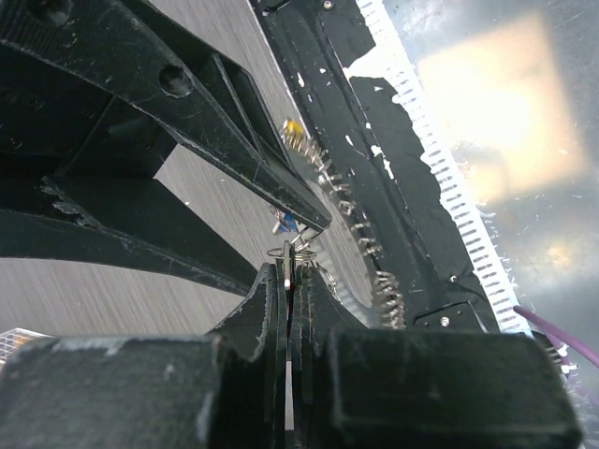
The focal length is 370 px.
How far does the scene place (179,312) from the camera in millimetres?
526

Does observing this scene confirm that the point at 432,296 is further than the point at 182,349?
Yes

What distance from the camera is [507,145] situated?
1.307 feet

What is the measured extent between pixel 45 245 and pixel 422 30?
42.4 cm

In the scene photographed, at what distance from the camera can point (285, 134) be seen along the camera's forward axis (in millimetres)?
455

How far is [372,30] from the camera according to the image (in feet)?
1.365

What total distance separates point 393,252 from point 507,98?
0.208 meters

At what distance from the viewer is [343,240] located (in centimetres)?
45.6

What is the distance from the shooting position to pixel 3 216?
4.19 inches

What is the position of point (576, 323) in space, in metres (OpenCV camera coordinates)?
(0.307, 0.108, 0.404)

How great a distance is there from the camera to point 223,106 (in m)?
0.141

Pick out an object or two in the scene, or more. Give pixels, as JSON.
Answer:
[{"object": "keys", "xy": [285, 224]}]

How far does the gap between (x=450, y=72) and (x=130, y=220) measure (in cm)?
38.9

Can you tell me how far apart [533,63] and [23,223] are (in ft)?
1.512

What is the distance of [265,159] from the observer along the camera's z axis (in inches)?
5.26

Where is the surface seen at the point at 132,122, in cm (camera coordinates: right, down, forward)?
(-6.5, -4.0, 14.1)

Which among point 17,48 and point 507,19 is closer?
point 17,48

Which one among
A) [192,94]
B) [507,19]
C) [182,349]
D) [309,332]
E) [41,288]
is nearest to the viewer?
[182,349]
